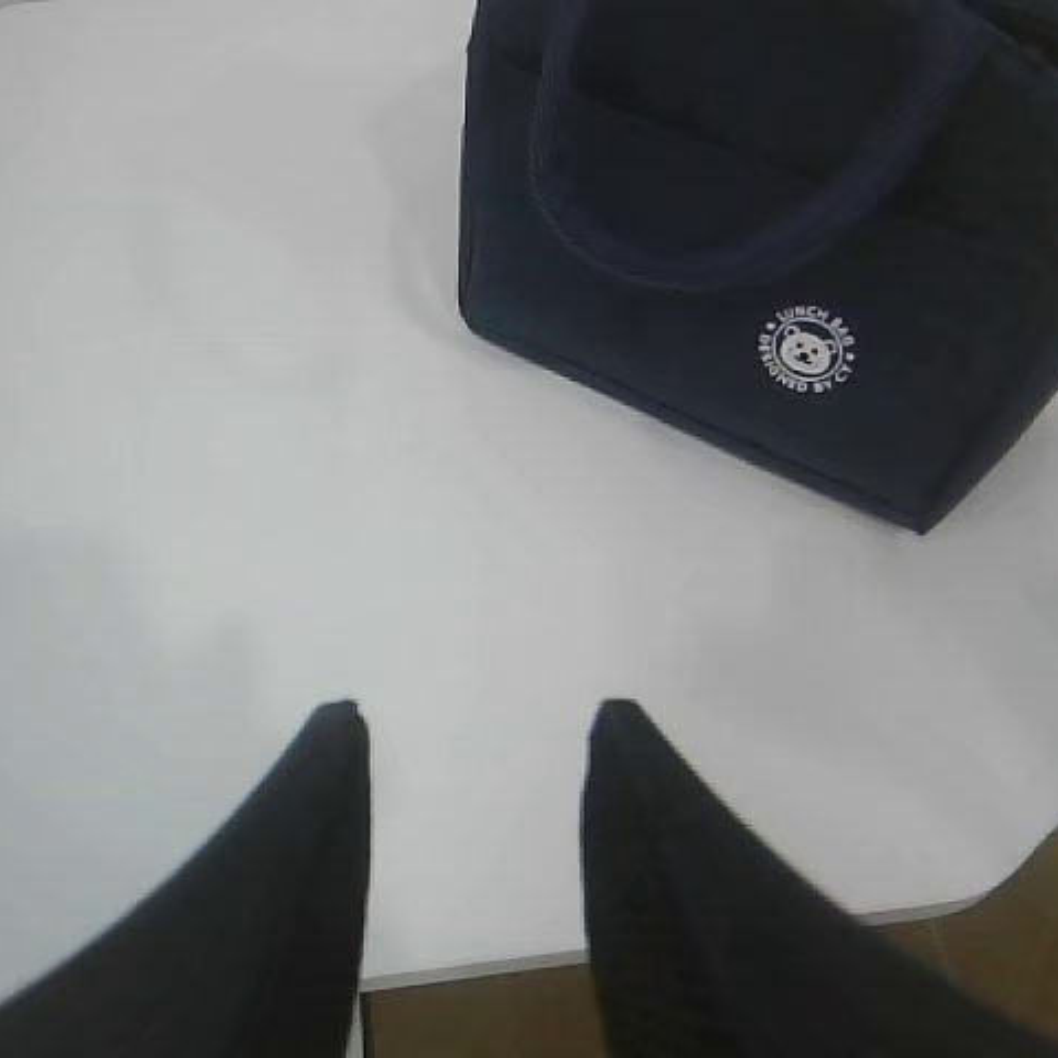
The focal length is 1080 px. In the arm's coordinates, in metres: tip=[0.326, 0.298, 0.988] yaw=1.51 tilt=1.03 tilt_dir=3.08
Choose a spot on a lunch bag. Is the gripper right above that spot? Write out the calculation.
Lunch bag: at (787, 241)
Going straight down, the gripper lands: below the picture
Offset right in the picture ~ 0.102 m
Offset up in the picture ~ 0.232 m
Picture right, in the arm's axes = (cos(yaw), sin(yaw)) = (cos(1.51), sin(1.51)) = (0.061, 0.998)
Picture up, in the arm's axes = (-sin(yaw), cos(yaw)) = (-0.998, 0.061)
Move = offset right * picture right + offset up * picture up = 0.102 * (0.061, 0.998) + 0.232 * (-0.998, 0.061) = (-0.225, 0.116) m
Goal = tip + move = (0.326, 0.298) + (-0.225, 0.116) = (0.101, 0.414) m
Distance to move = sqrt((-0.225)**2 + 0.116**2) = 0.253 m
Lined up (within 0.02 m)? 0.253 >= 0.02, so no
